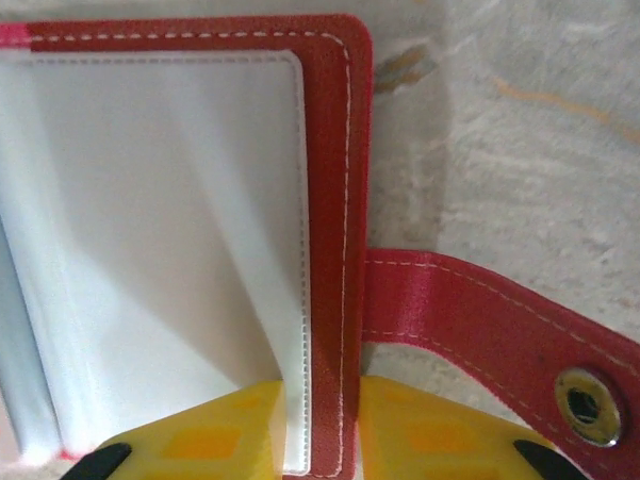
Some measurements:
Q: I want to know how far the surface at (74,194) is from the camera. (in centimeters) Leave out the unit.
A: 8.3
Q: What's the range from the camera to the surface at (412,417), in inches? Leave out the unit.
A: 2.8
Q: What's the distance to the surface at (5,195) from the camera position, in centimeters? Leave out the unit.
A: 8.4
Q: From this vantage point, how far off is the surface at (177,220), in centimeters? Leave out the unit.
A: 8.3
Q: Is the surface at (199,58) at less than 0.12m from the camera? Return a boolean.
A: true
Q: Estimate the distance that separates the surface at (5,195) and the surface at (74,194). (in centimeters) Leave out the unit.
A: 1.5
